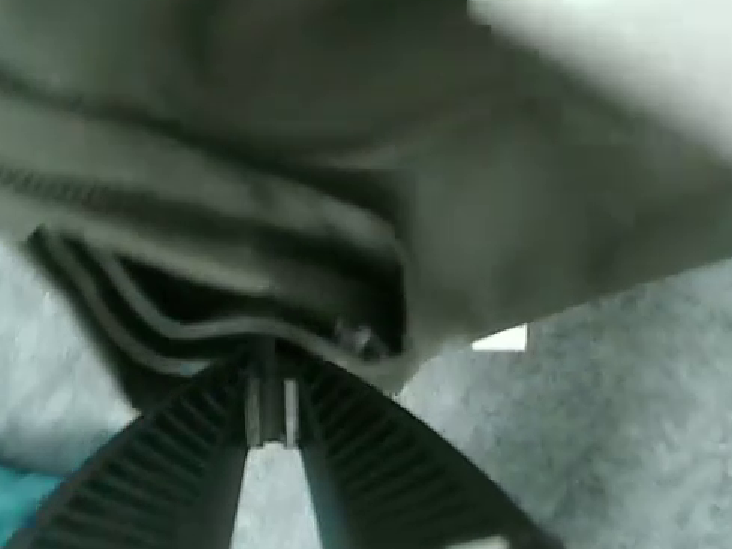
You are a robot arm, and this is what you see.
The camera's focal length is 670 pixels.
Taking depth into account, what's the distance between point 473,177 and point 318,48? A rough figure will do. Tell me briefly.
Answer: Close to 44 millimetres.
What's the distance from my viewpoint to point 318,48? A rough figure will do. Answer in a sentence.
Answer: I'd estimate 137 millimetres.
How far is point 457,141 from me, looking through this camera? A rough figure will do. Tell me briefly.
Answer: Around 147 millimetres.
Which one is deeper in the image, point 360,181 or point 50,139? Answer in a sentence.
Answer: I think point 360,181.
